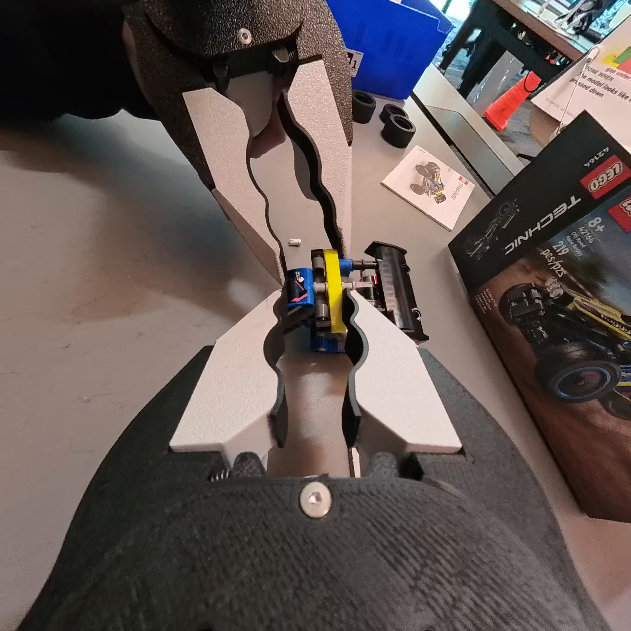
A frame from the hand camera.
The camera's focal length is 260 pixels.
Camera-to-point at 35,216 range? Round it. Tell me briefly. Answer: It's 18 cm away.
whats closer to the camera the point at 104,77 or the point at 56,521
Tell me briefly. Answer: The point at 56,521.
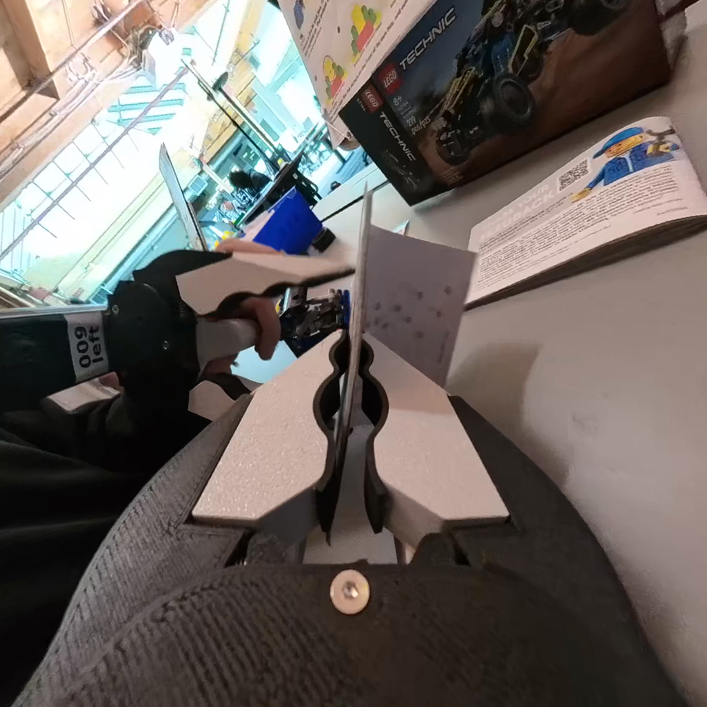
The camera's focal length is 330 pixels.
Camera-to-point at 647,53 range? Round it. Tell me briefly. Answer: It's 23 cm away.
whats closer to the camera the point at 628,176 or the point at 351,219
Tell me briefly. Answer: The point at 628,176.
